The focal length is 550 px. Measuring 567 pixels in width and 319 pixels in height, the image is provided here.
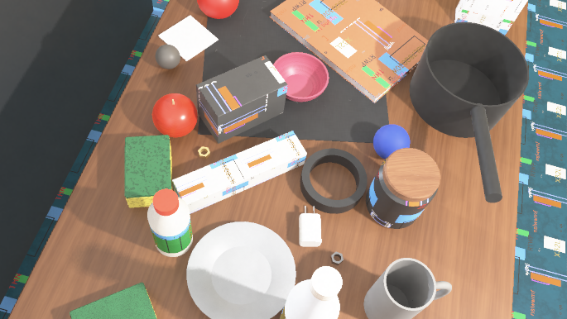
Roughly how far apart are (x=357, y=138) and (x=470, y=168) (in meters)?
0.190

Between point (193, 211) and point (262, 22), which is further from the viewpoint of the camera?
point (262, 22)

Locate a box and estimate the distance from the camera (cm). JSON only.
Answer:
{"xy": [241, 98], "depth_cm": 81.4}

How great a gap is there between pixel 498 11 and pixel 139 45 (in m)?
1.093

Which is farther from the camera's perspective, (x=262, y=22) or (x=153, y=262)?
(x=262, y=22)

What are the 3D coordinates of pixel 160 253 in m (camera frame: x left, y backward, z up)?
(0.169, -0.770, -0.130)

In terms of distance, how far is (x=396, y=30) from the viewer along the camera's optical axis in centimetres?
99.5

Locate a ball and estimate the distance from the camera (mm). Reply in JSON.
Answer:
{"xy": [167, 56], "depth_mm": 891}

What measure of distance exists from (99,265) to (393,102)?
1.735ft

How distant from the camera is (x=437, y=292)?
0.732 m

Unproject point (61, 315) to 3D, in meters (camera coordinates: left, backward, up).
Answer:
(0.284, -0.718, -0.200)

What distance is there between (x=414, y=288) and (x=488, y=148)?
0.737 ft

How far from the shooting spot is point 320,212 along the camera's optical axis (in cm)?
82.3

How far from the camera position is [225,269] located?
764 millimetres

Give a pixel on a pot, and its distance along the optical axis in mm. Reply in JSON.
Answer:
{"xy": [472, 78], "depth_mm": 974}

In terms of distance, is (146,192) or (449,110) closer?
(146,192)

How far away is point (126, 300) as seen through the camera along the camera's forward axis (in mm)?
711

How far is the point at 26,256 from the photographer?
136.1 cm

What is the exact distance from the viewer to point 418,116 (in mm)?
927

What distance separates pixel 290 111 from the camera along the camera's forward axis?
905 mm
